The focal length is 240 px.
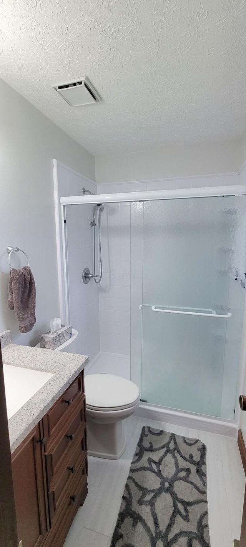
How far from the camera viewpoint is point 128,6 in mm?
890

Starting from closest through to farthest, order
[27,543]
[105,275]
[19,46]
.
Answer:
[27,543]
[19,46]
[105,275]

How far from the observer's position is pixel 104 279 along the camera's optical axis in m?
2.83

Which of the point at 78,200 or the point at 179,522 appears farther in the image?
the point at 78,200

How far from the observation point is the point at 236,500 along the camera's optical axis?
1362 millimetres

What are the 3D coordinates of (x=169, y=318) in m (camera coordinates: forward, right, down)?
(2.01, 0.39, 0.38)

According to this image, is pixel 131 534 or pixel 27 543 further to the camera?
pixel 131 534

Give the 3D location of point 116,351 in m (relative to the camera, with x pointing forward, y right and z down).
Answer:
(2.91, -0.08, 0.96)

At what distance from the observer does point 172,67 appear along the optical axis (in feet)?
3.94

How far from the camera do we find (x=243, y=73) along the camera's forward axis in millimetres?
1244

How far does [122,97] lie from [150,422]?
7.83 feet

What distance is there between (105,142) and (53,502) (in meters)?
2.46

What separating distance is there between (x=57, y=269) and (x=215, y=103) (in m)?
1.60

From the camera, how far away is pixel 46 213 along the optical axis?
174 centimetres

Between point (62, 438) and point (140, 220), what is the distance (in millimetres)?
1615

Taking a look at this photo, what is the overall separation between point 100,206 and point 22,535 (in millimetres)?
2480

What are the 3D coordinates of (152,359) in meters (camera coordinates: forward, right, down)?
(2.08, 0.26, 0.76)

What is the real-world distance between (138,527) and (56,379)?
3.09 feet

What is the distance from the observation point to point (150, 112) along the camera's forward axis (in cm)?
164

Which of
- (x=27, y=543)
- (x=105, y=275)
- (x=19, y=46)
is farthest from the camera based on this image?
(x=105, y=275)

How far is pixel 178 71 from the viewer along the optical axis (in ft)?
4.05

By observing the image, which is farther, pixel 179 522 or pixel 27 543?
pixel 179 522

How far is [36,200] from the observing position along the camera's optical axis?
1626 millimetres
